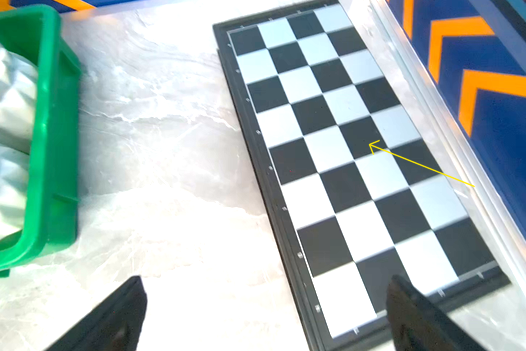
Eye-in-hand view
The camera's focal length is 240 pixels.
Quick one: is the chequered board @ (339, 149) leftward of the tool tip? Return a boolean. False
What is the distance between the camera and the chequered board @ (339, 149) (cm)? 22.6 centimetres
